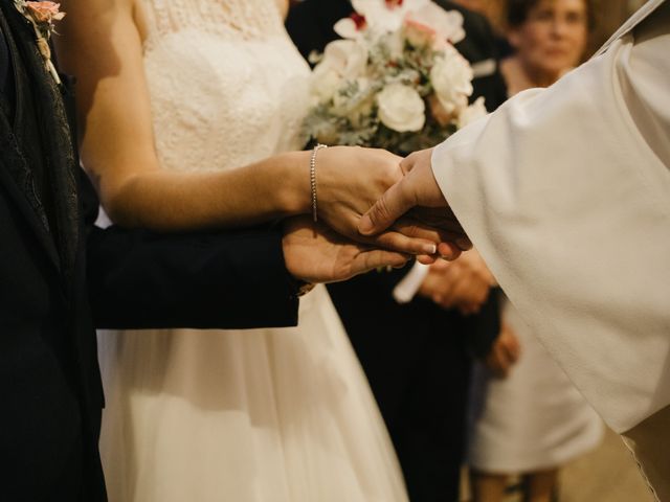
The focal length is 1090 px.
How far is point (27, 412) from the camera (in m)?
0.974
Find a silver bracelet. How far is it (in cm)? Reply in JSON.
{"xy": [314, 179], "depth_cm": 115.7}
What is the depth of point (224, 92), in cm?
125.5
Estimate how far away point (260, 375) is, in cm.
128.2
